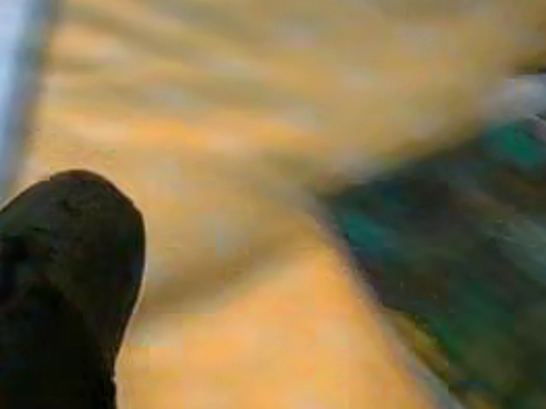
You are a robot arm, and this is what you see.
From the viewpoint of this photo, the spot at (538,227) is 26.1 cm away.
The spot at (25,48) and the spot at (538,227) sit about 18.5 cm from each other.
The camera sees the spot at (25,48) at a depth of 29.9 cm.
